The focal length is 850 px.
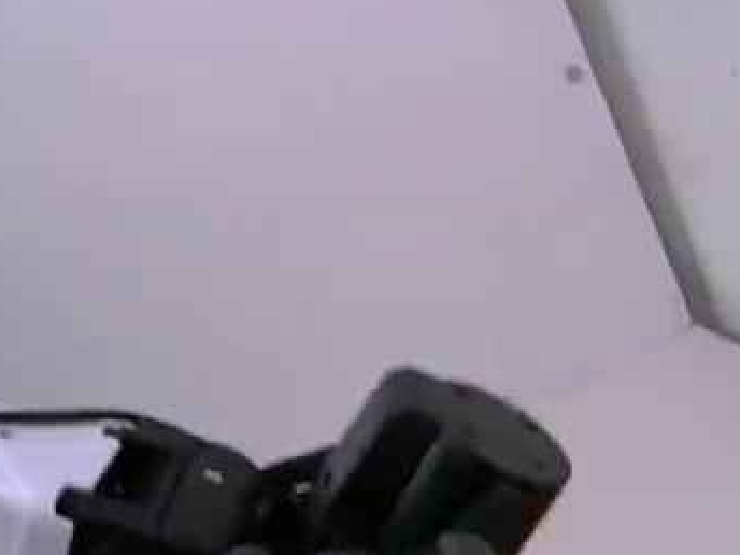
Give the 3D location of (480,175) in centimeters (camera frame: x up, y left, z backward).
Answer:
(10.1, -10.9, -83.7)

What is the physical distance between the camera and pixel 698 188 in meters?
0.81

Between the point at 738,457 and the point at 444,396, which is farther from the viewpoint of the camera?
the point at 738,457

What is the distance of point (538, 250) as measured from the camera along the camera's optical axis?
0.86 metres

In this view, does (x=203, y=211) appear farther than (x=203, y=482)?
Yes

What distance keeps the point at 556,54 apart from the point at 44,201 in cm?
50.8

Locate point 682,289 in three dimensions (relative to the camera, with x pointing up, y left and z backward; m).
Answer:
(-0.012, -0.332, -0.902)

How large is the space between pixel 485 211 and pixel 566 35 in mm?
188

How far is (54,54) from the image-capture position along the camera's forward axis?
2.453 feet

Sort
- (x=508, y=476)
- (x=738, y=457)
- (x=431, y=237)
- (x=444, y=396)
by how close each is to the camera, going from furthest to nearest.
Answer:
(x=431, y=237) > (x=738, y=457) > (x=444, y=396) > (x=508, y=476)

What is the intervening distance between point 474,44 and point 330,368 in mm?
347

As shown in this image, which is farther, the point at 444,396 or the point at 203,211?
the point at 203,211

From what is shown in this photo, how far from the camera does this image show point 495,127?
0.83 m

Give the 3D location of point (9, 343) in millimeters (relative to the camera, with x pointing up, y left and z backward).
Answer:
(-63, 344, -797)

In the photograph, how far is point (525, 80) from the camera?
82.7 cm

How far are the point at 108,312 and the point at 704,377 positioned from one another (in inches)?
22.58

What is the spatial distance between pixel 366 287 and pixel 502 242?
0.14 m

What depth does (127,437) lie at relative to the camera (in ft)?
1.04

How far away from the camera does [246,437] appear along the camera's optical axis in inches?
33.47

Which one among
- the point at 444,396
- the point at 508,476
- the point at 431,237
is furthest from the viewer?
the point at 431,237

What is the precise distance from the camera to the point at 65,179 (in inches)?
30.41

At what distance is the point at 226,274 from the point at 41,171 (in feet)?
0.64

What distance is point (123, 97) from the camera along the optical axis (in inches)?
30.14
